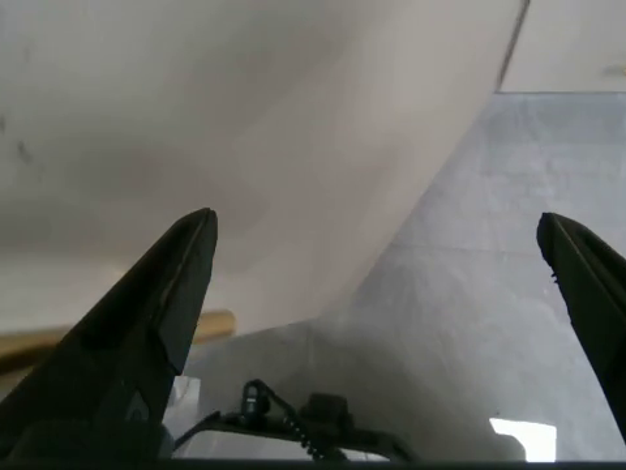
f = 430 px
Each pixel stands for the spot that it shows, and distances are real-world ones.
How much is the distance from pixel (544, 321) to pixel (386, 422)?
approximately 30.7 centimeters
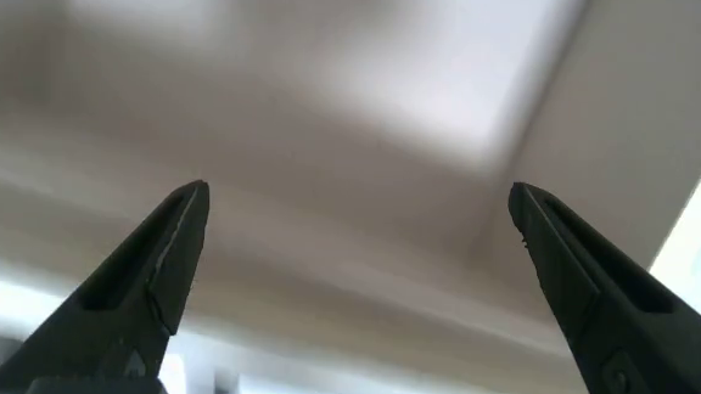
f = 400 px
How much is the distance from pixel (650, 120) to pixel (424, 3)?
approximately 15.3 centimeters
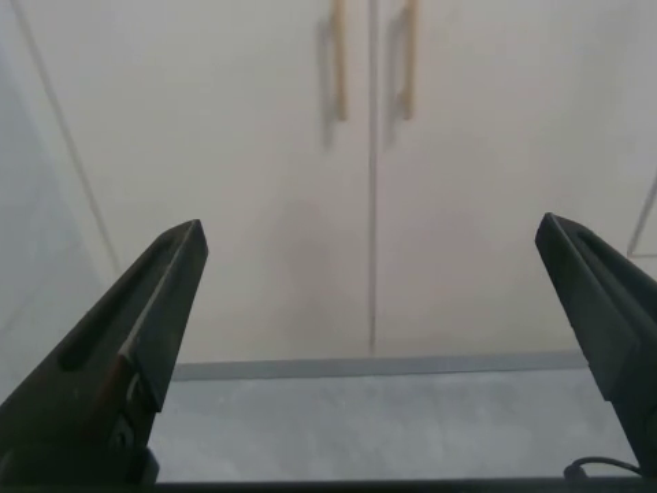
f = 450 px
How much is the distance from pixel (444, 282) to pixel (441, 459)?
approximately 31.3 centimeters
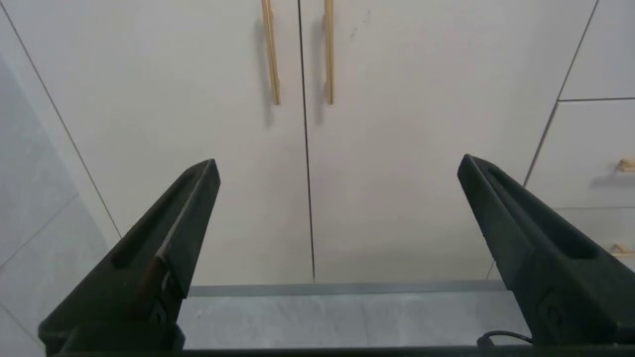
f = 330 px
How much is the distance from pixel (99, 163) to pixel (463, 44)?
approximately 62.3 centimeters
